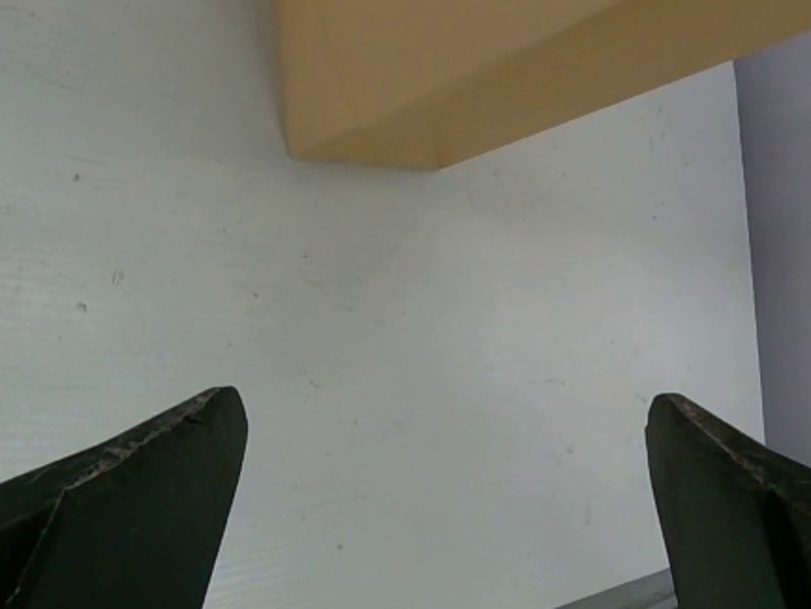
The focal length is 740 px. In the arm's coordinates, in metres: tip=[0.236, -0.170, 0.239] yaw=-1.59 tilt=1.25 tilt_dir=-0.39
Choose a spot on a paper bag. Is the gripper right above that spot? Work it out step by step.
Paper bag: at (464, 8)
Where the gripper would land: (58, 441)
Offset right in the picture ~ 0.077 m
Offset up in the picture ~ 0.163 m
Picture right, in the arm's axes = (cos(yaw), sin(yaw)) = (cos(-1.59), sin(-1.59)) = (-0.019, -1.000)
Picture up, in the arm's axes = (-sin(yaw), cos(yaw)) = (1.000, -0.019)
Move = offset right * picture right + offset up * picture up = 0.077 * (-0.019, -1.000) + 0.163 * (1.000, -0.019) = (0.162, -0.080) m
Goal = tip + move = (0.236, -0.170) + (0.162, -0.080) = (0.398, -0.250) m
Distance to move = sqrt(0.162**2 + (-0.080)**2) = 0.181 m
Lined up (within 0.02 m)? 0.181 >= 0.02, so no
